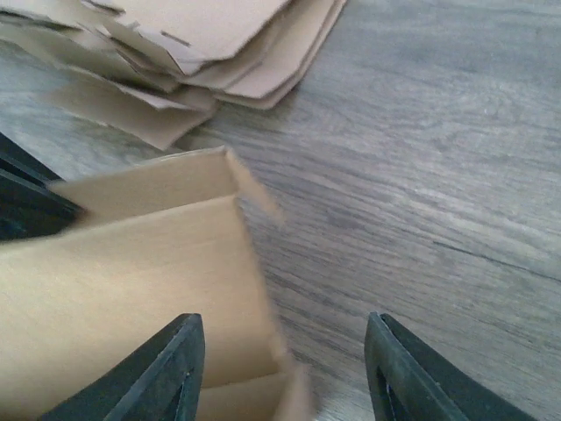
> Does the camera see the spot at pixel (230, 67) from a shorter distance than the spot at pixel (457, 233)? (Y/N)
N
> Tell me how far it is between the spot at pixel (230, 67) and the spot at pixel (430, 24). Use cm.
18.7 centimetres
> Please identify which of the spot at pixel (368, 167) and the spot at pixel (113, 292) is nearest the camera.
the spot at pixel (113, 292)
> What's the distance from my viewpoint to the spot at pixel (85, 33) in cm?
38.5 centimetres
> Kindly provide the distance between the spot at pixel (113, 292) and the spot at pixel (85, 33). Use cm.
36.3 centimetres
